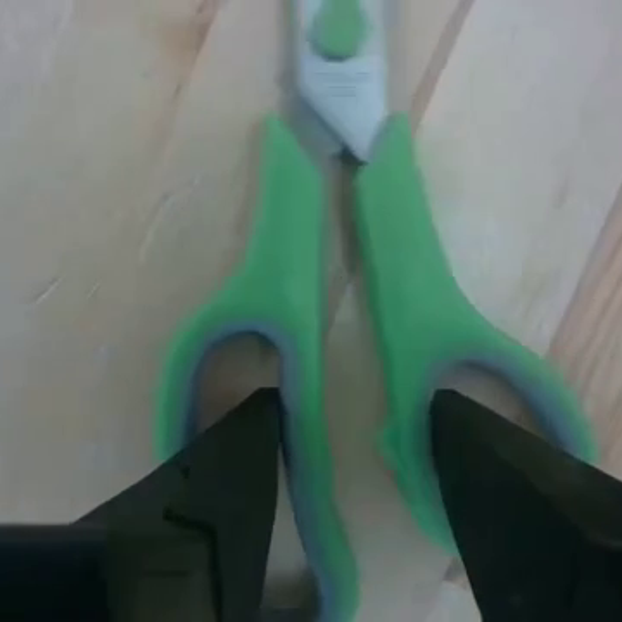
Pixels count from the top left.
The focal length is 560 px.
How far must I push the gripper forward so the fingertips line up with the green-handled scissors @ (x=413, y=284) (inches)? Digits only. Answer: 0.3
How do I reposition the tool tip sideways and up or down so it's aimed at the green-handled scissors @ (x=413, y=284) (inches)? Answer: right 0.4 and up 0.9
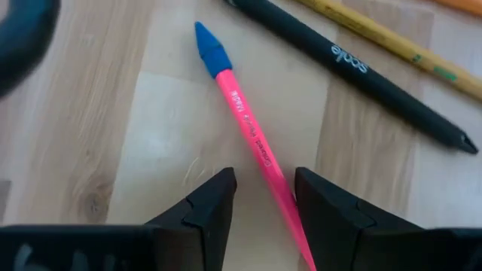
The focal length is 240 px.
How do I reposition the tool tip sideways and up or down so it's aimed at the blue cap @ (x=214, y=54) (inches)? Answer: left 0.8 and up 2.1
